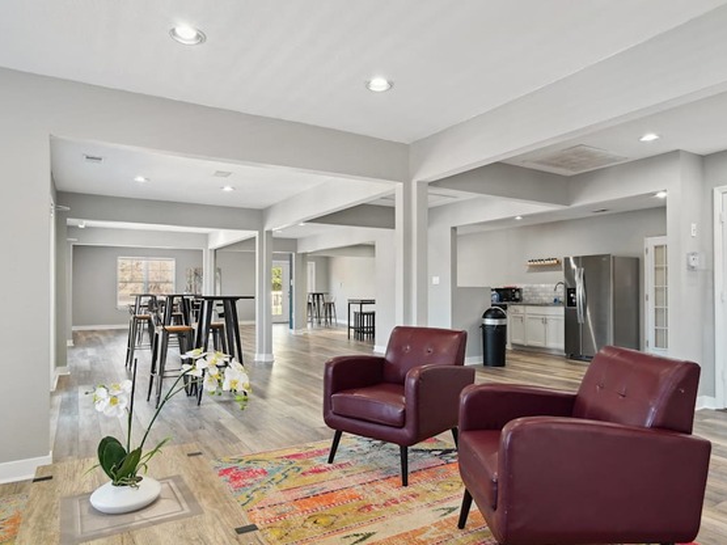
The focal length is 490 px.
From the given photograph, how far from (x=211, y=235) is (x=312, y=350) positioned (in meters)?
4.32

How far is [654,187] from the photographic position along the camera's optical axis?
4.78 metres

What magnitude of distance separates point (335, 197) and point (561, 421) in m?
4.52

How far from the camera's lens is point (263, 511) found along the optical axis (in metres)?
2.49

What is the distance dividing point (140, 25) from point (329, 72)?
1094mm

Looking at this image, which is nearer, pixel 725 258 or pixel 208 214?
pixel 725 258

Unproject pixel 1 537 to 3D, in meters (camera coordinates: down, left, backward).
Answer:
(1.21, 1.65, -2.29)

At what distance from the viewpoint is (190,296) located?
21.1ft

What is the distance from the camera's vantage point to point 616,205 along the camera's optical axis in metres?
6.29

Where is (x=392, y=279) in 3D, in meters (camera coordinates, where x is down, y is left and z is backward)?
(0.12, -0.51, -8.66)

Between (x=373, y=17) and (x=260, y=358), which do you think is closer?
(x=373, y=17)

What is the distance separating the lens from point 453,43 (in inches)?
108

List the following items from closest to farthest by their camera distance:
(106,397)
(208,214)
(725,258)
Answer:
(106,397) → (725,258) → (208,214)

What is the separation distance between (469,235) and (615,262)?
356 centimetres

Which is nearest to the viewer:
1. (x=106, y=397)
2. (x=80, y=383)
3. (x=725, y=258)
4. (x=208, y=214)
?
(x=106, y=397)

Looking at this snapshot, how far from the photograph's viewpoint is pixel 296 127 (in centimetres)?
405

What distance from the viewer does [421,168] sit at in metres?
4.50

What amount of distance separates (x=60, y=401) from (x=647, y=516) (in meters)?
5.26

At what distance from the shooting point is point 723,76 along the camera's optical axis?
7.70 ft

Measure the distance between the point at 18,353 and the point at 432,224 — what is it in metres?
6.03

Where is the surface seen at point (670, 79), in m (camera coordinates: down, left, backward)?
(-1.02, -1.61, -2.56)

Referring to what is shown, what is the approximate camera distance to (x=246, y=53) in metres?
2.88

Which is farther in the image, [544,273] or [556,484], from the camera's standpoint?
[544,273]
